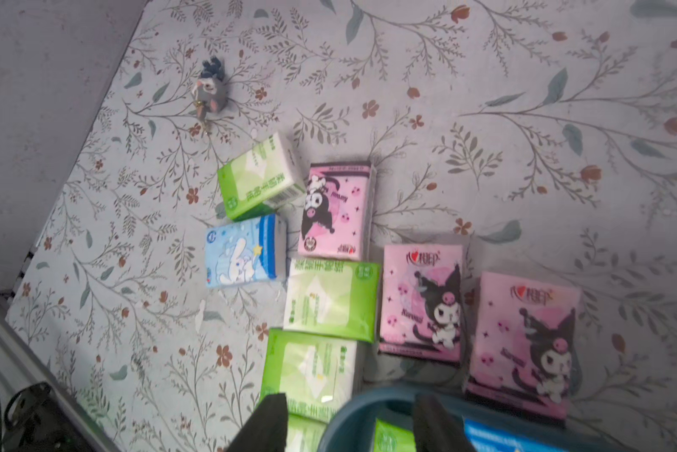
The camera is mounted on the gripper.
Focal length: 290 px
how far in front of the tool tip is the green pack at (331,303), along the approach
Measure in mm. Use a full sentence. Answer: Moving straight along its axis, the tool tip reaches the level of the green pack at (331,303) after 107 mm.
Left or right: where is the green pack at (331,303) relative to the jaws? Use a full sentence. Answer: Aligning the TCP with the green pack at (331,303) requires a shift to the left.
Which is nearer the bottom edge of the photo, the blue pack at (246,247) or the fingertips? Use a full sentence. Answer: The fingertips are nearer the bottom of the photo than the blue pack at (246,247).
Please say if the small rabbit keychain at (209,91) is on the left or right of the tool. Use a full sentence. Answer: Relative to the gripper, the small rabbit keychain at (209,91) is on the left.
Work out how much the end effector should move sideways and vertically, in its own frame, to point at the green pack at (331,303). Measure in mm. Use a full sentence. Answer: Aligning the claw with the green pack at (331,303) in the end effector's frame takes 14 mm left and 37 mm down.
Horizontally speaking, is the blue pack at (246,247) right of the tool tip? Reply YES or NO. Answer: NO.
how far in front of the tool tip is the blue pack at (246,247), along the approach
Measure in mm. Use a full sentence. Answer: Only counting the approach direction, the blue pack at (246,247) is forward of the fingertip plane by 156 mm.
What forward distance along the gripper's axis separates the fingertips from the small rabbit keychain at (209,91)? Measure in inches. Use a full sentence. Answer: Depth-wise, along the approach, the small rabbit keychain at (209,91) lies in front of the fingers by 10.6 in.
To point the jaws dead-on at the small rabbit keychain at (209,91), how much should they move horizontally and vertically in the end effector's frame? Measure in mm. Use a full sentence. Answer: The sideways and vertical offset from the gripper's axis to the small rabbit keychain at (209,91) is 147 mm left and 93 mm up.
